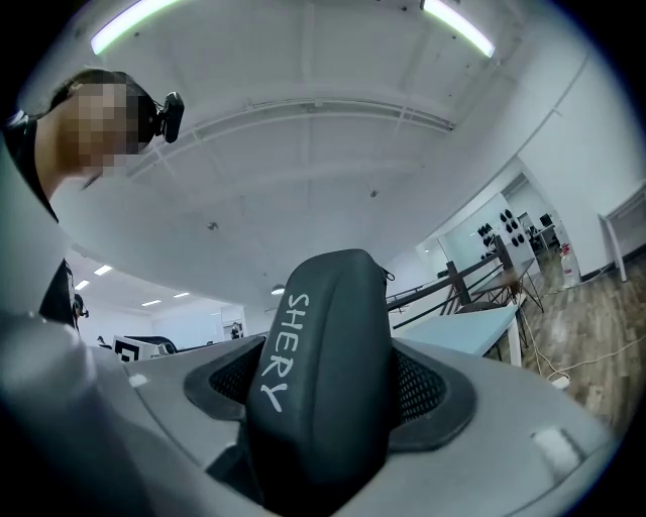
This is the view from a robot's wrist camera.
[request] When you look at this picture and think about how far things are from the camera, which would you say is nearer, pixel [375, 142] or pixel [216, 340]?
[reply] pixel [375, 142]
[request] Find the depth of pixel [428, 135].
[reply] 2.38 m
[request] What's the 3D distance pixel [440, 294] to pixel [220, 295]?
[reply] 5.77 m
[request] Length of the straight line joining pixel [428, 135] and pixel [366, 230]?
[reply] 3.68 m
